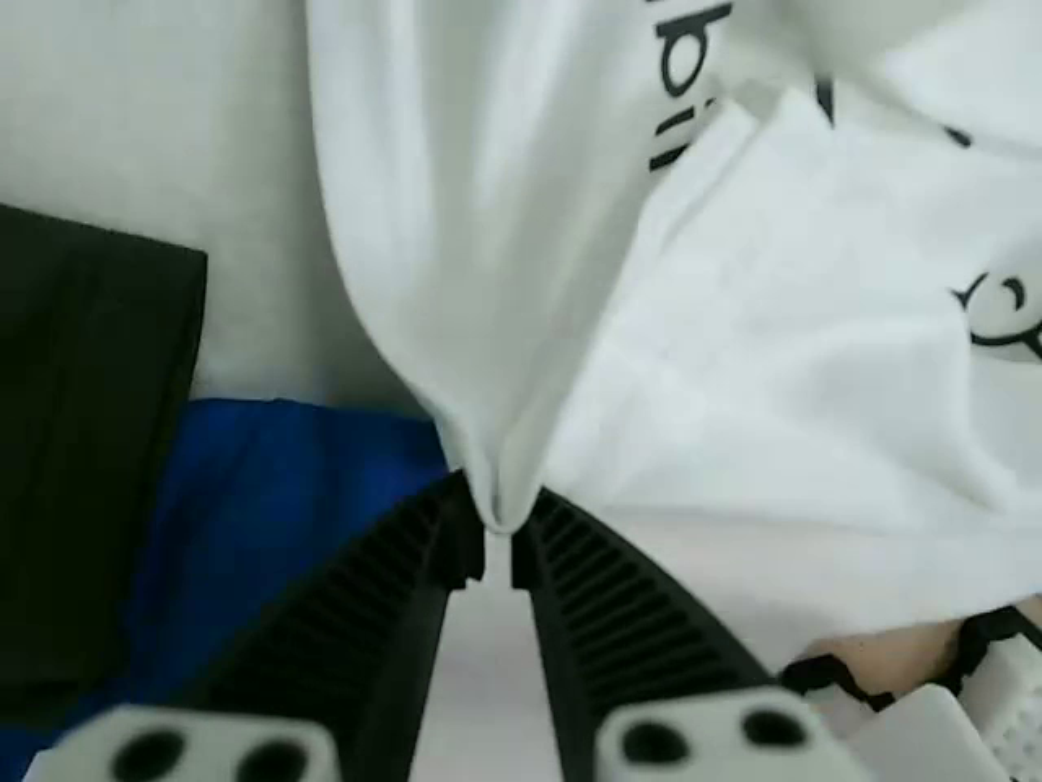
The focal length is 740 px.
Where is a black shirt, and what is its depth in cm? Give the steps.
Position in the image: (90, 455)
Edge pixels: (103, 230), (103, 676)
Size in the image = 676 - 230 = 446 px
Actual size ≈ 8.1 cm
Depth = focal length × actual size / size in the image = 740 × 8.1 / 446 = 13.4 cm
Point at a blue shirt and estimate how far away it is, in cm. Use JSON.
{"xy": [261, 520], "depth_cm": 14.7}
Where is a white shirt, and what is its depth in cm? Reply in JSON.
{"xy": [538, 277], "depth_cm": 13.6}
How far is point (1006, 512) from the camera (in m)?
0.18
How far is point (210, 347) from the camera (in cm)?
15.6
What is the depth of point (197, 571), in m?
0.15
